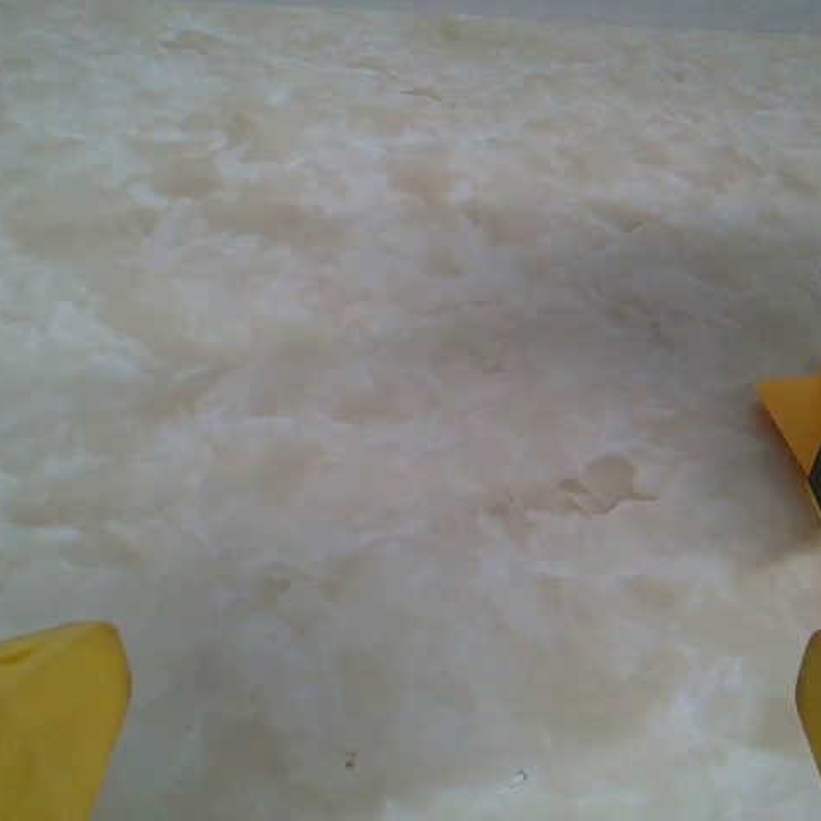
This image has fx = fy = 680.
the thin bright orange paper sheet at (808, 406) L-R distance from jaws: 176 millimeters to the right.
the thin bright orange paper sheet z-depth: 341 millimeters.
